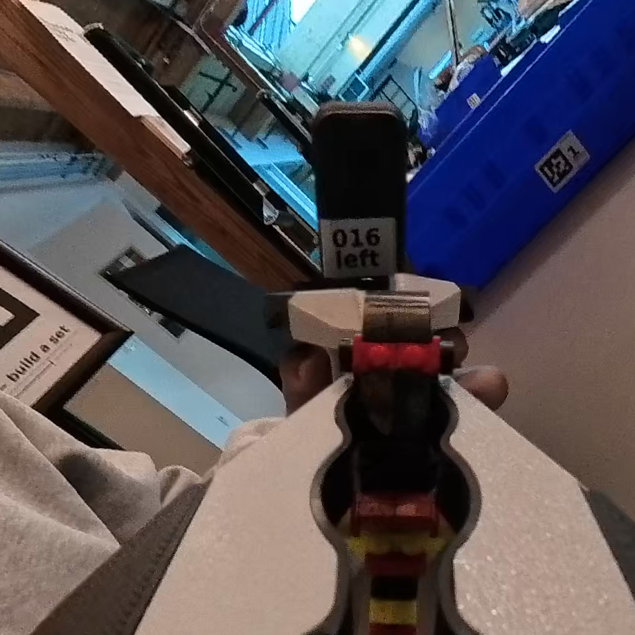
- the camera and the spot at [400, 501] less than 0.2m apart? Answer yes or no.
- yes
- Depth to the spot at [23, 251], please. Report lengths in m.
- approximately 4.63m
- Please compare the spot at [603, 620] and the spot at [230, 413] and say which is nearer to the camera.
- the spot at [603, 620]
- Camera-wise, the spot at [216, 290] or the spot at [43, 140], which is closer?
- the spot at [216, 290]
